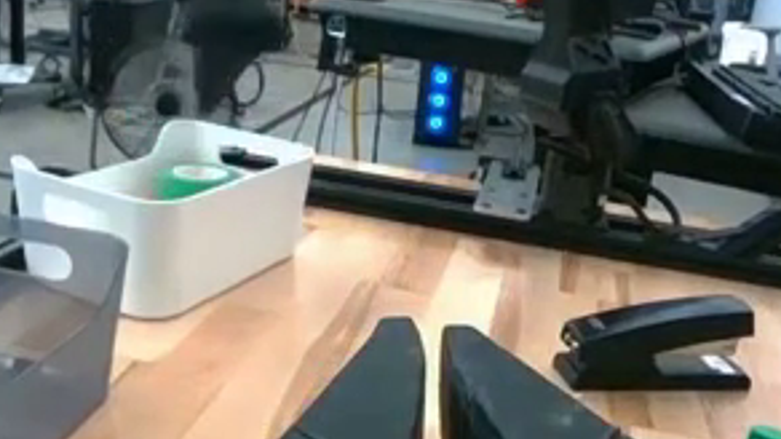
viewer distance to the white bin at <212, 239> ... 59.5 centimetres
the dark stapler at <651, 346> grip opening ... 5.5 centimetres
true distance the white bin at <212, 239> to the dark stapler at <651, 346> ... 29.3 centimetres
